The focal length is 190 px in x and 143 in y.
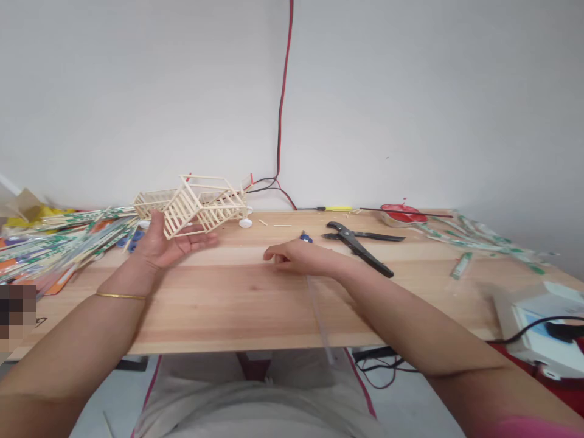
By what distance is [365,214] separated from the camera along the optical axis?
0.621 meters

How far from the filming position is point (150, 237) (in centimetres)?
25.8

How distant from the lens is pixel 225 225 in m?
0.467

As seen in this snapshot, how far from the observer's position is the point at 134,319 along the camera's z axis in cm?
22.2

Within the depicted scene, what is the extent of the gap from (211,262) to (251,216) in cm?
20.5

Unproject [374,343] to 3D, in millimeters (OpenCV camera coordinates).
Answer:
(112, 236, 315)

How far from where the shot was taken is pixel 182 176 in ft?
0.741

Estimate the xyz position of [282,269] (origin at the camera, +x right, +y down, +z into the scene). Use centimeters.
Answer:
(-1.9, 12.1, 35.3)

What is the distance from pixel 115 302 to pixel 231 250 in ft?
0.723

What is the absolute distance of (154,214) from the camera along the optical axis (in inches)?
9.94

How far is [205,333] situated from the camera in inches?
10.28

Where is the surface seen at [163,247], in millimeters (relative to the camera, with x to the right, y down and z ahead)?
(-208, 62, 275)

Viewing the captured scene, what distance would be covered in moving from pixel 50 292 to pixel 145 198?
0.291m

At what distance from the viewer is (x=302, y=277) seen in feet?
1.211

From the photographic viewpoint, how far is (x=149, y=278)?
25.7cm
